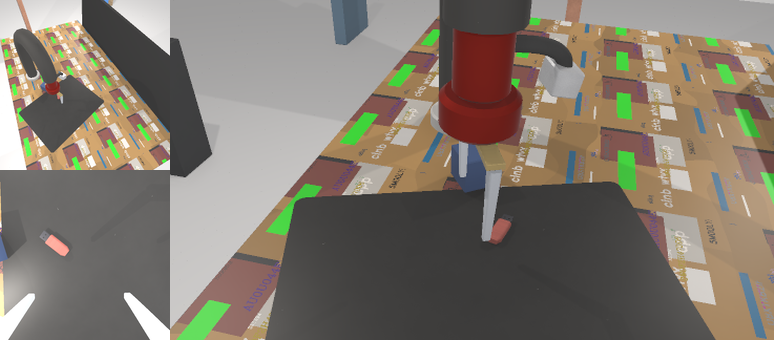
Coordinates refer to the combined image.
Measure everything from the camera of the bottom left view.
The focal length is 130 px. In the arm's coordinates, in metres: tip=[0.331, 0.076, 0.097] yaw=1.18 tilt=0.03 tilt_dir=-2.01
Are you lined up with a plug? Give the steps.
Plug: pixel (54, 243)
Spot straight below the gripper: (81, 271)
Error right in the picture ≈ -0.039 m
Error up in the picture ≈ 0.045 m
Picture right, in the arm's axes = (cos(yaw), sin(yaw)) = (cos(1.18), sin(1.18)) = (0.381, 0.925)
Picture up, in the arm's axes = (-sin(yaw), cos(yaw)) = (-0.925, 0.381)
Move = error right × picture right + error up × picture up = -0.039 × (0.381, 0.925) + 0.045 × (-0.925, 0.381) = (-0.056, -0.019) m
Goal = tip + move = (0.331, 0.076) + (-0.056, -0.019) = (0.275, 0.057) m
Distance to move = √((-0.056)² + (-0.019)²) = 0.059 m
Lined up (within 0.02 m)? 0.059 ≥ 0.02, so no
